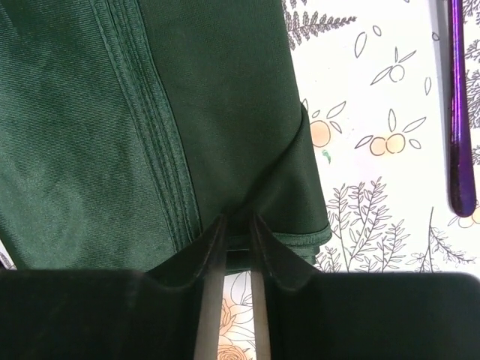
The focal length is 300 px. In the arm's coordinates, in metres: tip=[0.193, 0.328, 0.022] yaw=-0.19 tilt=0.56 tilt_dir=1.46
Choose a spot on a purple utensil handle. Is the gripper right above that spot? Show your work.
Purple utensil handle: at (462, 194)
Where the gripper would land: (237, 220)
Offset right in the picture ≈ 0.110 m
Offset up in the picture ≈ 0.015 m
Picture right, in the arm's axes = (cos(yaw), sin(yaw)) = (cos(-0.19), sin(-0.19)) = (0.982, -0.189)
Picture up, in the arm's axes = (-sin(yaw), cos(yaw)) = (0.189, 0.982)
Move = offset right × picture right + offset up × picture up = 0.110 × (0.982, -0.189) + 0.015 × (0.189, 0.982) = (0.111, -0.006) m
Goal = tip + move = (0.193, 0.328) + (0.111, -0.006) = (0.304, 0.322) m
Length of the move = √(0.111² + (-0.006)²) = 0.111 m
Lined up (within 0.02 m)? 0.111 ≥ 0.02, so no
